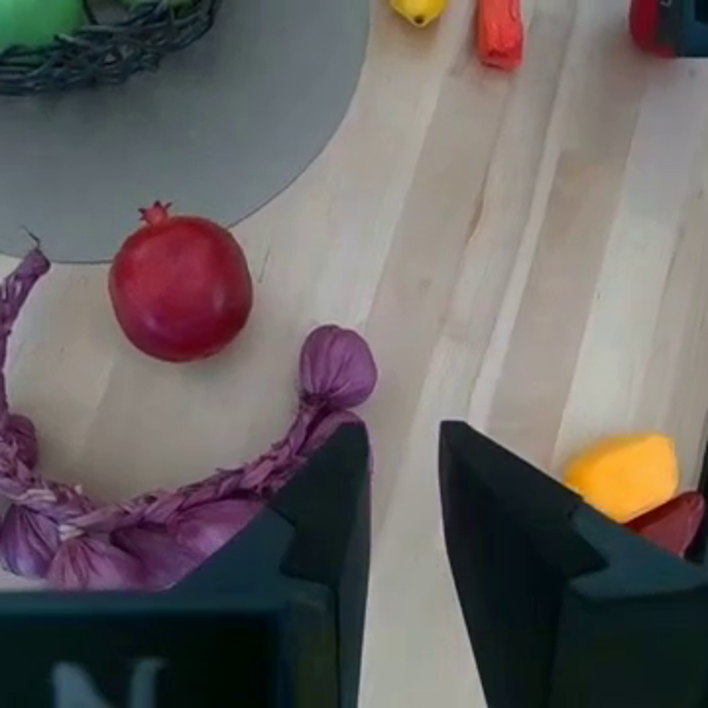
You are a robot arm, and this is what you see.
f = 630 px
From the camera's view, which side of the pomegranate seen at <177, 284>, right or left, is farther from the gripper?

left

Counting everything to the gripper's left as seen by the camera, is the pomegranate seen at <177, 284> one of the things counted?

yes

